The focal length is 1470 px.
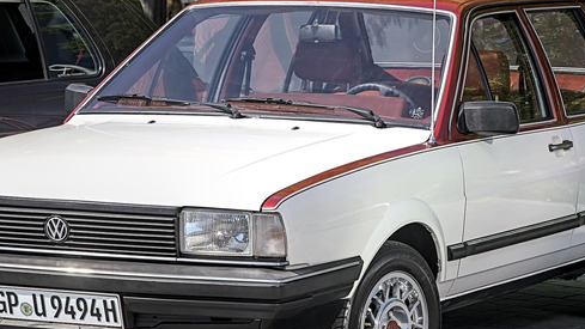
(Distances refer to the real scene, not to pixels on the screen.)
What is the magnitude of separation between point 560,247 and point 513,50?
37.5 inches

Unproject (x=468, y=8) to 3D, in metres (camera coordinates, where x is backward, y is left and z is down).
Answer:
(-6.58, -0.79, -0.70)

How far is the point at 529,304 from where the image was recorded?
27.5 ft

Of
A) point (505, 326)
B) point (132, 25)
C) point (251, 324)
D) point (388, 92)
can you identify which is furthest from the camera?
point (132, 25)

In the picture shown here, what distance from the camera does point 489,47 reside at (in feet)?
22.0

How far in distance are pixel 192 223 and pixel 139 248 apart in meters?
0.23

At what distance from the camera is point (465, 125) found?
615cm

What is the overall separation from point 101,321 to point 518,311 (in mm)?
3500

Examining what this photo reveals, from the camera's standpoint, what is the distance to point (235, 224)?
5.14m

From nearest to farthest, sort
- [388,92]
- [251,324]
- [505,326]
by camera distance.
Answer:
[251,324]
[388,92]
[505,326]

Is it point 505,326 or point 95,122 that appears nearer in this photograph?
point 95,122

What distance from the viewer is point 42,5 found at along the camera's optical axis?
922cm

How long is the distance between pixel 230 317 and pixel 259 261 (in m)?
0.22

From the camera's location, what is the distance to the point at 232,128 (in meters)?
6.09

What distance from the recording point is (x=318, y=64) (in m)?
6.40

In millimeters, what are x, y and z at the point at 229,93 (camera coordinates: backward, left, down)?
(-6511, 281, -312)

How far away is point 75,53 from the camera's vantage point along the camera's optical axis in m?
9.31

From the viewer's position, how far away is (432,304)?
5949mm

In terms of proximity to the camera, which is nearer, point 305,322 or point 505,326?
point 305,322

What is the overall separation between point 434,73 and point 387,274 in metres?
1.07

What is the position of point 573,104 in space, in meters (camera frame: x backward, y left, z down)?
(-7.15, -1.37, -0.29)

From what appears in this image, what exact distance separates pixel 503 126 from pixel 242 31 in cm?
138

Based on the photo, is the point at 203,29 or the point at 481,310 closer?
the point at 203,29
